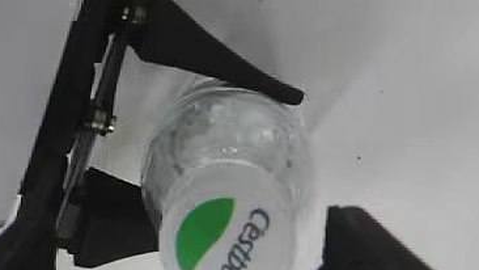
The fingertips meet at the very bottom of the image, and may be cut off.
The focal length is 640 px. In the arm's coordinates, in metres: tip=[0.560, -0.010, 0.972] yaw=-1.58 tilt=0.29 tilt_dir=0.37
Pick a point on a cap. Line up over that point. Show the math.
Cap: pixel (229, 240)
Going straight down, the gripper lands at: (199, 227)
Error right in the image ~ 0.007 m
Error up in the image ~ -0.003 m
Image right, in the arm's axes = (cos(yaw), sin(yaw)) = (cos(-1.58), sin(-1.58)) = (-0.009, -1.000)
Image up, in the arm's axes = (-sin(yaw), cos(yaw)) = (1.000, -0.009)
Move = error right * image right + error up * image up = 0.007 * (-0.009, -1.000) + (-0.003) * (1.000, -0.009) = (-0.003, -0.007) m
Goal = tip + move = (0.560, -0.010) + (-0.003, -0.007) = (0.557, -0.017) m
Distance to move = sqrt((-0.003)**2 + (-0.007)**2) = 0.008 m
Lined up before moving (within 0.02 m)? 0.008 < 0.02, so yes
